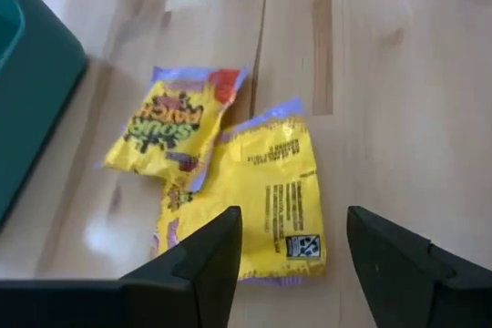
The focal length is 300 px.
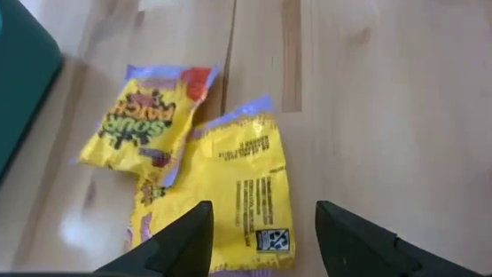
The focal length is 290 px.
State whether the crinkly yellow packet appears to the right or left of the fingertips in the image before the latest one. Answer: Left.
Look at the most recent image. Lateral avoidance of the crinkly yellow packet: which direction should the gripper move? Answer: Right.
